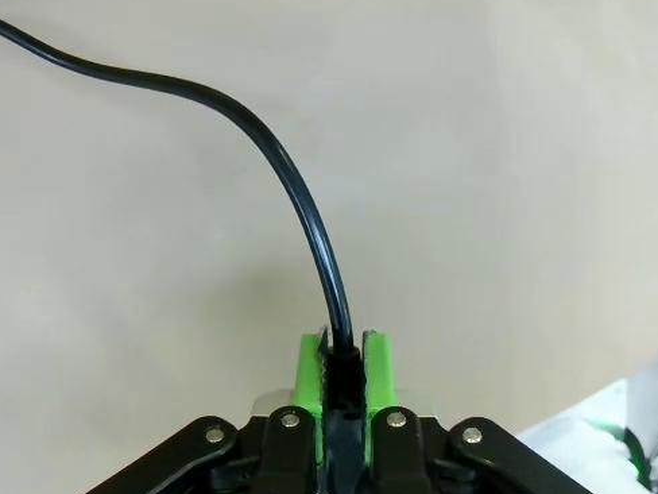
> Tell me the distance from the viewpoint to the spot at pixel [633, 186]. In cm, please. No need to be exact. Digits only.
31
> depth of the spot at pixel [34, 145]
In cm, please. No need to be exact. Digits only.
24
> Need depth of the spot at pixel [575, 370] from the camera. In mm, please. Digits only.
331
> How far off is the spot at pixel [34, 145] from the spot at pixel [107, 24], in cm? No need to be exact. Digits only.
8
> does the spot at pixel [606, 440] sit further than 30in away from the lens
no
